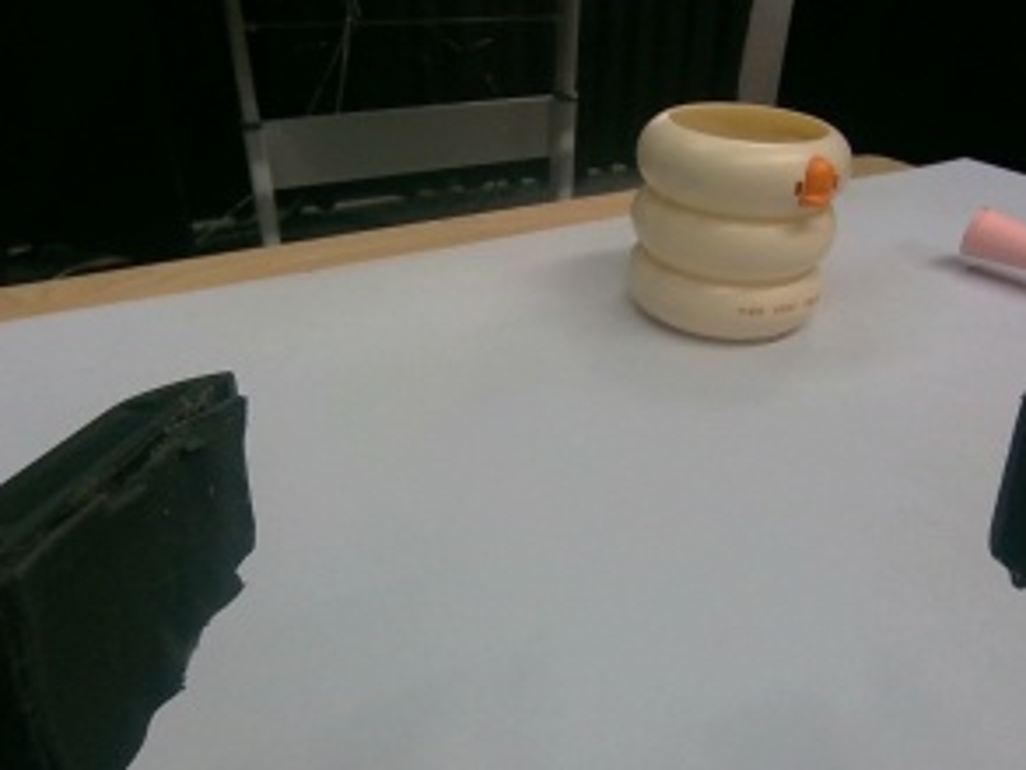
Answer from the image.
In an upside-down mirrored copy of this picture, flipped only top to bottom, which half holds the cup: left or right?

Right

To centre the cup in a zoomed-in view, which direction should the image itself be dragged, right or left?

Left

